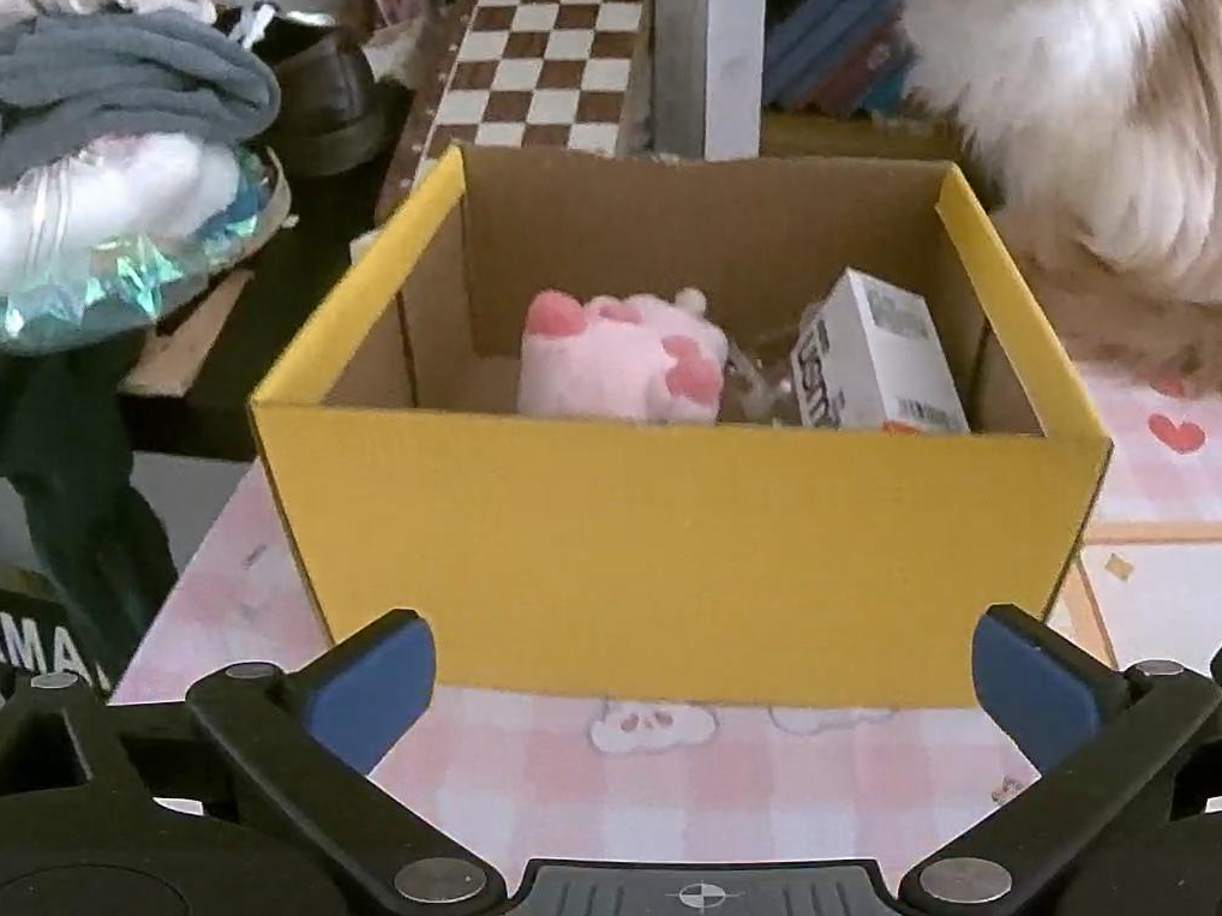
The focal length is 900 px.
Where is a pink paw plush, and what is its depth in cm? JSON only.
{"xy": [614, 359], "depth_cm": 33.7}
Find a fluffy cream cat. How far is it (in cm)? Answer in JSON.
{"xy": [1112, 77], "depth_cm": 43.8}
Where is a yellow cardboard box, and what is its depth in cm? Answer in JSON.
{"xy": [680, 521], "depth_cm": 24.1}
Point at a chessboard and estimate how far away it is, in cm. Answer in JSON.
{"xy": [553, 47], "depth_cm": 57.8}
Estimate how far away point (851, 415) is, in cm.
33.2
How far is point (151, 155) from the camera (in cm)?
40.2
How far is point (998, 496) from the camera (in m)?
0.233
